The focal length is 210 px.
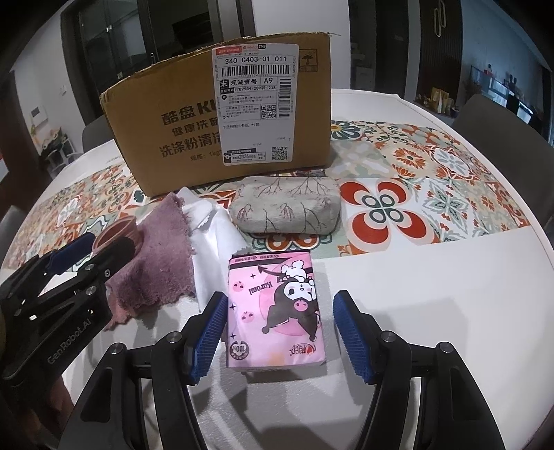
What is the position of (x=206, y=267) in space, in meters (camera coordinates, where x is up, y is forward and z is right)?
(-0.019, 0.137, -0.049)

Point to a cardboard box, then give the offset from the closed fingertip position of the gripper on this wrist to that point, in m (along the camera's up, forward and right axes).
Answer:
(221,121), offset (0.147, 0.045, -0.056)

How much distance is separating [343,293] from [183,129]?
0.197 metres

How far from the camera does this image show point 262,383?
106 mm

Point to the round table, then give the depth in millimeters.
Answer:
(432, 328), 111 millimeters

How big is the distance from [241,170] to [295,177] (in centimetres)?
6.0

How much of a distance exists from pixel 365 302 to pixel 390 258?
44 mm

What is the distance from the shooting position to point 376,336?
0.246ft

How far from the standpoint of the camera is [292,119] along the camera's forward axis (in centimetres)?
18.3

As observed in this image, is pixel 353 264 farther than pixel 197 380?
Yes

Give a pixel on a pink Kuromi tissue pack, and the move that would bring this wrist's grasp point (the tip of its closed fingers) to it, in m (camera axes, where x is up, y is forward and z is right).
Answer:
(275,307), offset (0.000, -0.020, -0.004)

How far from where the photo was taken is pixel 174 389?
0.048 metres

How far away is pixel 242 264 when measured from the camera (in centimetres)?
12.8

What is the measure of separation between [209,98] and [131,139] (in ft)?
0.313

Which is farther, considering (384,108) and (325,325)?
(384,108)

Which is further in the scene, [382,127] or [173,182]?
[382,127]

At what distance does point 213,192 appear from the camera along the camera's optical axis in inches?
8.85

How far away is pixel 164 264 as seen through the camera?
14.1cm

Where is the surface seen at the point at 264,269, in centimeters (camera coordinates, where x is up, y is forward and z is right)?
(-1.8, 12.5, -0.9)

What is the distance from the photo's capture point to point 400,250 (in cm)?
15.6
